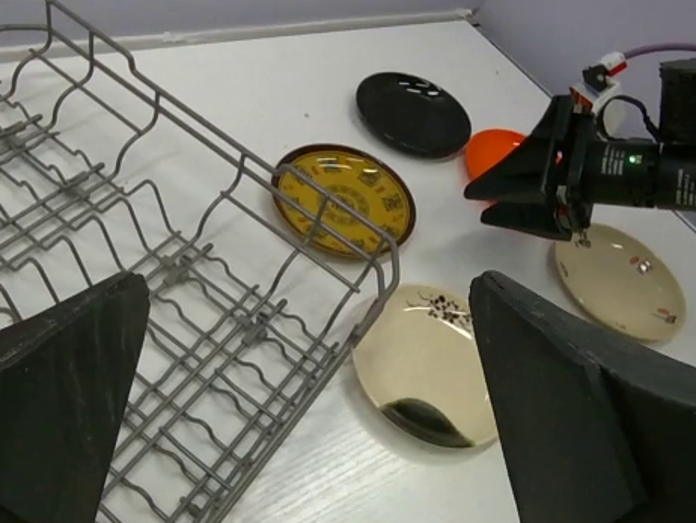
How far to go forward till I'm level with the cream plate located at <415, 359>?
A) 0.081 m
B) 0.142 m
B
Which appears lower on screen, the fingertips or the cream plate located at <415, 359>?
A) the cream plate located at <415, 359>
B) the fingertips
A
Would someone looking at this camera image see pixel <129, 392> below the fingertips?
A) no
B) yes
B
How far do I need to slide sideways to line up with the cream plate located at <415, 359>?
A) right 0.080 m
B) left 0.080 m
A
